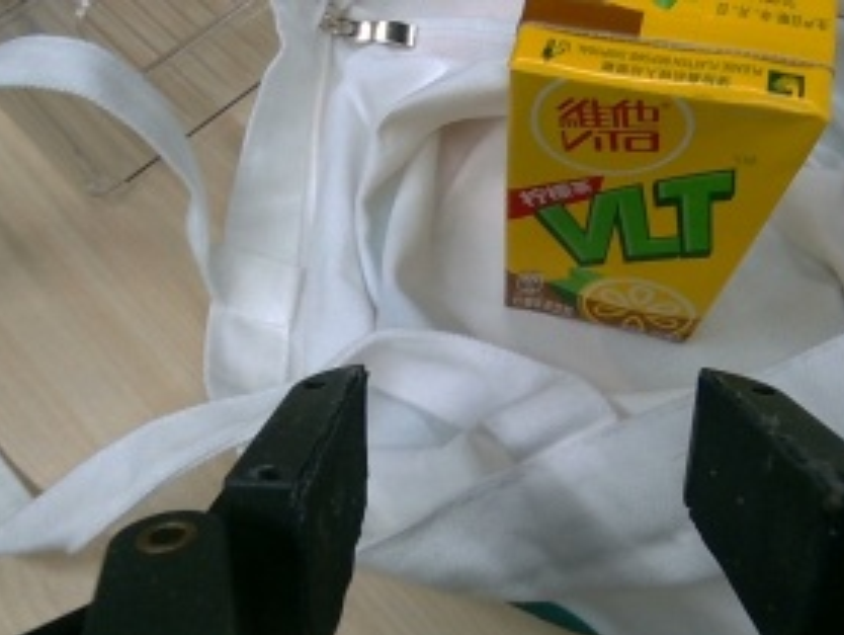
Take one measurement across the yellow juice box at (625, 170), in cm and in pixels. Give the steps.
Actual size ≈ 6.4 cm
Endpoints: (508, 170), (796, 170)
Size in the image = 796 - 508 = 288 px
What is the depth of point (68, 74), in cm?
17.4
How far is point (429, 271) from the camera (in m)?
0.224
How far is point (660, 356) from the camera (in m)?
0.218
